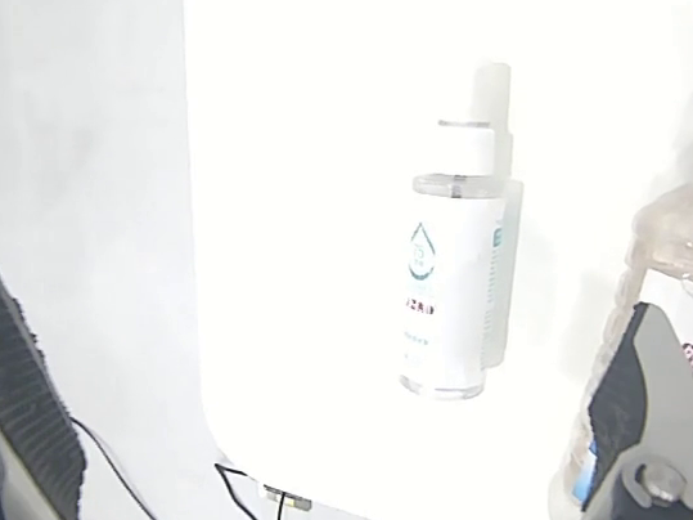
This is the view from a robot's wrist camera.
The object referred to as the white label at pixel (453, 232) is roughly 0.081 m long.
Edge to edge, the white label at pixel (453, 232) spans 0.036 m.
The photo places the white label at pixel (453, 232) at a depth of 0.248 m.
